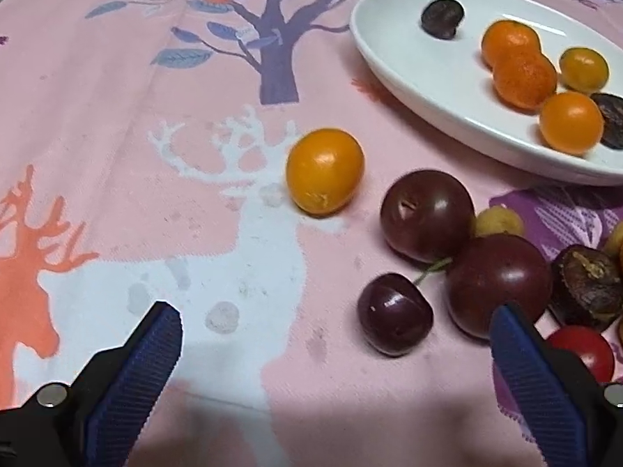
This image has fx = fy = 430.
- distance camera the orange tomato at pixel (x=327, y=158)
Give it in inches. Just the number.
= 7.2
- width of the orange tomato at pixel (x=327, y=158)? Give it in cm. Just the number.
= 3.4
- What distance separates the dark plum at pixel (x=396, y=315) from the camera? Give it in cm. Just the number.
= 13.9
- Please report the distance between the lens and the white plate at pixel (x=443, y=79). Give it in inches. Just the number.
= 10.9
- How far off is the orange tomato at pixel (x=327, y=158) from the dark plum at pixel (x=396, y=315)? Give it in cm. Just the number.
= 7.5
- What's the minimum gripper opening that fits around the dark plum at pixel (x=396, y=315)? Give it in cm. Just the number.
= 2.4
